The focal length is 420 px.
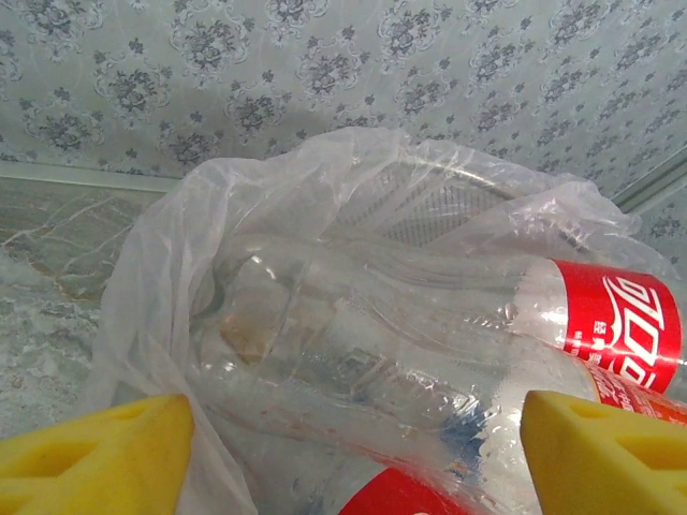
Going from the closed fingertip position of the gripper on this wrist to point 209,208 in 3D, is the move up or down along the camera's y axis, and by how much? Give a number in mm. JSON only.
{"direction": "up", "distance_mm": 49}

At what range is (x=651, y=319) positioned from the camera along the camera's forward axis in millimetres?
165

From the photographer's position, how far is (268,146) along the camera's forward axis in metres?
0.490

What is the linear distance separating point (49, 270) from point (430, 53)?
41.9 cm

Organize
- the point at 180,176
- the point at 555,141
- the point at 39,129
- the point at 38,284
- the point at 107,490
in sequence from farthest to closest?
the point at 555,141
the point at 180,176
the point at 39,129
the point at 38,284
the point at 107,490

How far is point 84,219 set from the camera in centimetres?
40.8

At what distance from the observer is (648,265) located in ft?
0.695

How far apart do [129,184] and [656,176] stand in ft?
2.743

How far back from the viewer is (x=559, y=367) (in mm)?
143

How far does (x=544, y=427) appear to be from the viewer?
0.269 ft

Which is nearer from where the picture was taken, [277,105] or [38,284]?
[38,284]

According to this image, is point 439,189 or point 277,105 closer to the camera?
point 439,189

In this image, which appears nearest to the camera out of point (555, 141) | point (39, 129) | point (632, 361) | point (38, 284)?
point (632, 361)

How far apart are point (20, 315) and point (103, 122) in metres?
0.196

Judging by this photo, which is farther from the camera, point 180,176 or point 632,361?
point 180,176

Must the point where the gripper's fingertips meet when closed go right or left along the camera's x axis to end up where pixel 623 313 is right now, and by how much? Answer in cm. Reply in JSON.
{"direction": "right", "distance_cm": 10.7}

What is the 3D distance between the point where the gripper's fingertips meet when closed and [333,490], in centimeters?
6.3

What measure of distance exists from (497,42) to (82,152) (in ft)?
1.474

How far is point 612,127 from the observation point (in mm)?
606

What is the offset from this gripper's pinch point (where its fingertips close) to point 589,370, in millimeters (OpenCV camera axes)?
(82, 4, 51)

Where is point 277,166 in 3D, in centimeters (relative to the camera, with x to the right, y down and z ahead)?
(-2.5, -3.2, 14.9)

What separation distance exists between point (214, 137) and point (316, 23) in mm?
166

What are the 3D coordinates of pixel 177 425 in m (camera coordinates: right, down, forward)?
(-0.036, 0.035, 0.087)

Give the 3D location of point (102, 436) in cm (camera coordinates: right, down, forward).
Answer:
(-4.2, 3.0, 7.1)

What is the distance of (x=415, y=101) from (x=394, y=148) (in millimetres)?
321

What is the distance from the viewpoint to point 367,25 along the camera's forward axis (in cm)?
38.8

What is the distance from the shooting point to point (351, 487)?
0.458ft
